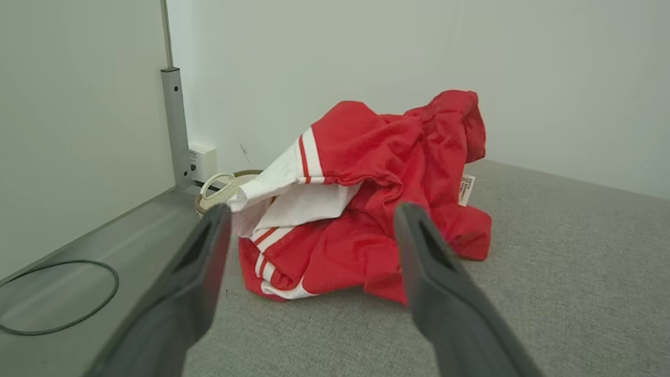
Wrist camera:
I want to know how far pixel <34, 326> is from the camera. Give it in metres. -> About 0.641 m.
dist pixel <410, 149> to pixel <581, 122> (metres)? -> The distance is about 0.460 m.
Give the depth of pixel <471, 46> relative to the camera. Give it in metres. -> 0.690 m, roughly.
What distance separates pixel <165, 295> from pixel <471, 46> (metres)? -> Somewhere around 0.711 m.
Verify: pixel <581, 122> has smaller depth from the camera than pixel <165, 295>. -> No.
